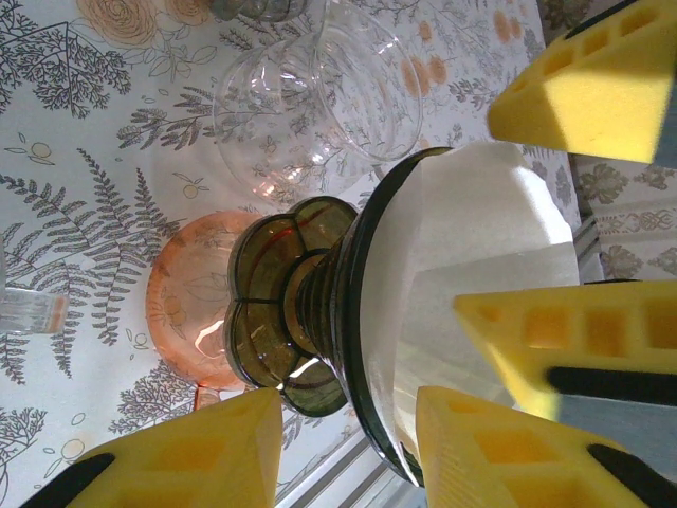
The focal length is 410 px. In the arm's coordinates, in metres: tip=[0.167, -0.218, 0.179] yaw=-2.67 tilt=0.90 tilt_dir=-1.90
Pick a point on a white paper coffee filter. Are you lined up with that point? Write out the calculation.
White paper coffee filter: at (476, 212)
Going straight down, the gripper lands at: (137, 350)
Gap right in the image ≈ 0.030 m
Gap up in the image ≈ 0.046 m
Image right, in the arm's axes = (cos(yaw), sin(yaw)) = (cos(-2.67), sin(-2.67)) = (-0.891, -0.454)
Image up, in the arm's axes = (-sin(yaw), cos(yaw)) = (0.454, -0.891)
Move = gap right · image right + gap up · image up = 0.030 · (-0.891, -0.454) + 0.046 · (0.454, -0.891) = (-0.006, -0.055) m
Target = tip + move = (0.167, -0.218) + (-0.006, -0.055) = (0.161, -0.273) m
Distance to move = √((-0.006)² + (-0.055)²) = 0.055 m
Lined up (within 0.02 m)? 0.055 ≥ 0.02, so no
